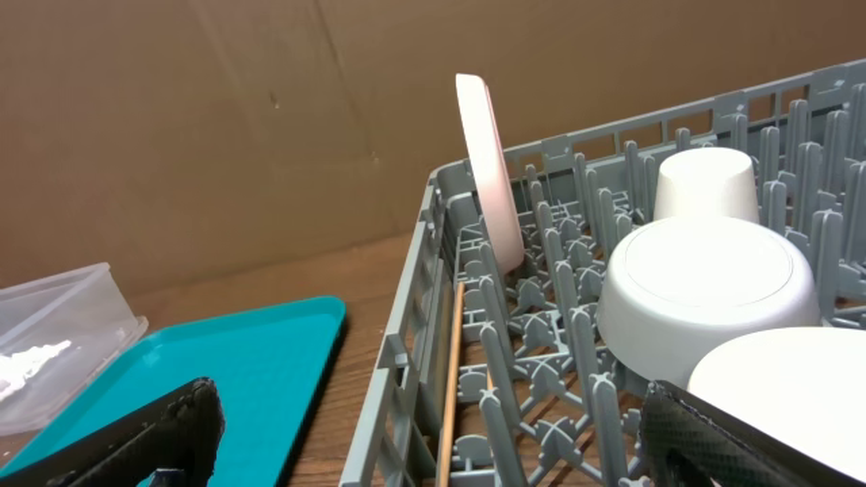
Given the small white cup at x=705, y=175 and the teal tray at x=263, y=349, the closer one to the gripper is the small white cup.
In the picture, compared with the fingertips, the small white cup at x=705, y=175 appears higher.
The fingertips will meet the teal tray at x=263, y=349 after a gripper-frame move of 18.3 cm left, 23.4 cm down and 31.3 cm forward.
